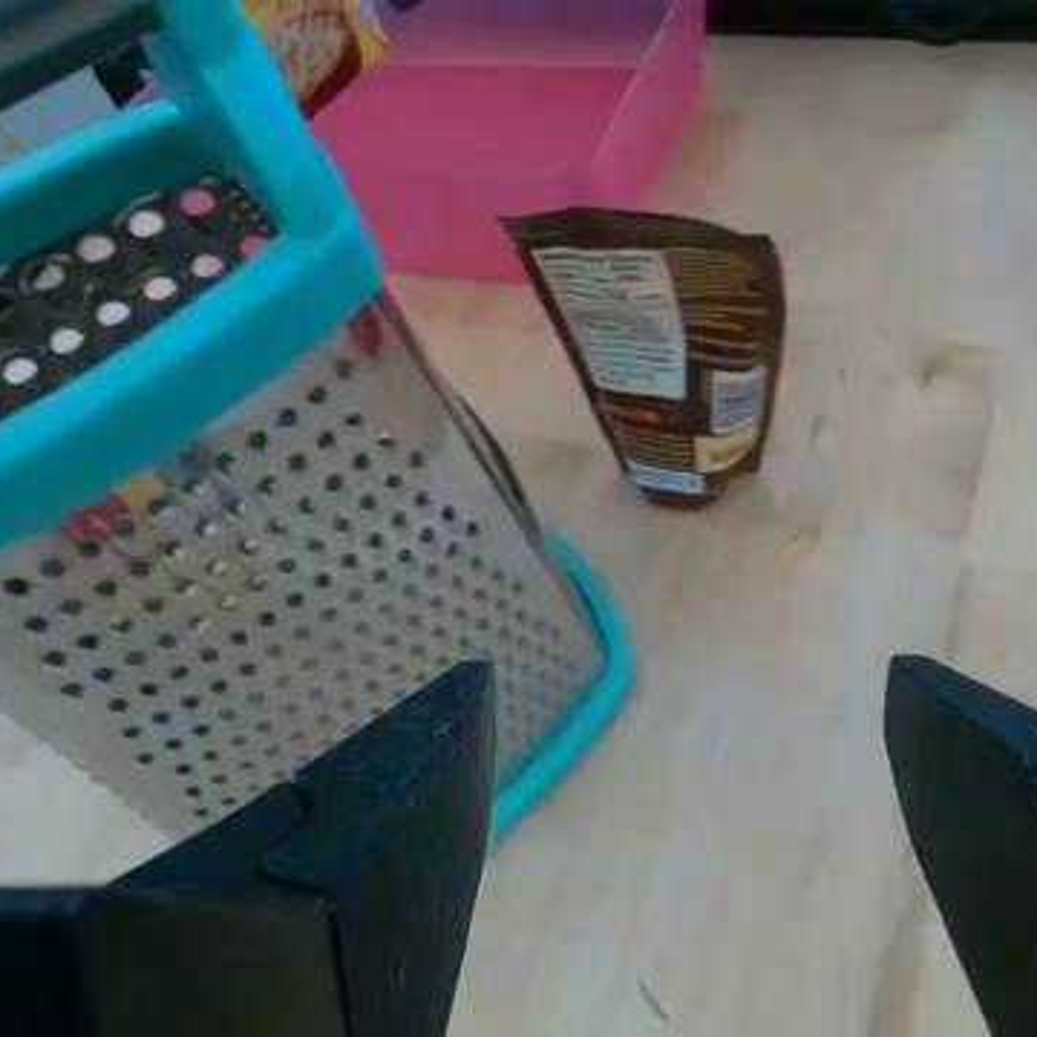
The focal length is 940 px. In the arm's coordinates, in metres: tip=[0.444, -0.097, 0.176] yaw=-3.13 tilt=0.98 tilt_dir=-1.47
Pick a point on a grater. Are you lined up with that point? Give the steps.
Grater: at (87, 442)
Where the gripper would land, going straight down: (725, 978)
Offset right in the image ≈ -0.092 m
Offset up in the image ≈ 0.050 m
Image right, in the arm's axes = (cos(yaw), sin(yaw)) = (cos(-3.13), sin(-3.13)) = (-1.000, -0.012)
Image up, in the arm's axes = (-sin(yaw), cos(yaw)) = (0.012, -1.000)
Move = offset right × image right + offset up × image up = -0.092 × (-1.000, -0.012) + 0.050 × (0.012, -1.000) = (0.093, -0.049) m
Goal = tip + move = (0.444, -0.097) + (0.093, -0.049) = (0.537, -0.146) m
Distance to move = √(0.093² + (-0.049)²) = 0.105 m
Lined up (within 0.02 m)? 0.105 ≥ 0.02, so no
